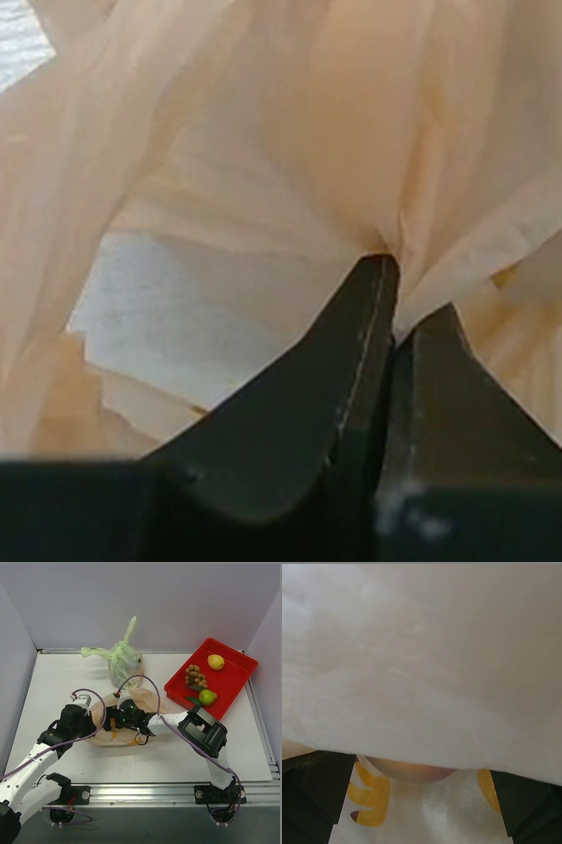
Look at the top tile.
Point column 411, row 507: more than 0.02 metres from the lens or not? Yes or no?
Yes.
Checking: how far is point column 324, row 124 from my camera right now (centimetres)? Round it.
~15 centimetres.
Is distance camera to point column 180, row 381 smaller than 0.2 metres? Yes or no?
No.
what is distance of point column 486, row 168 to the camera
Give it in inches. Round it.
~6 inches.
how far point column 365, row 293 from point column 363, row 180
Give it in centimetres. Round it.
~3 centimetres.
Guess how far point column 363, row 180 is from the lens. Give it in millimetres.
~149 millimetres.
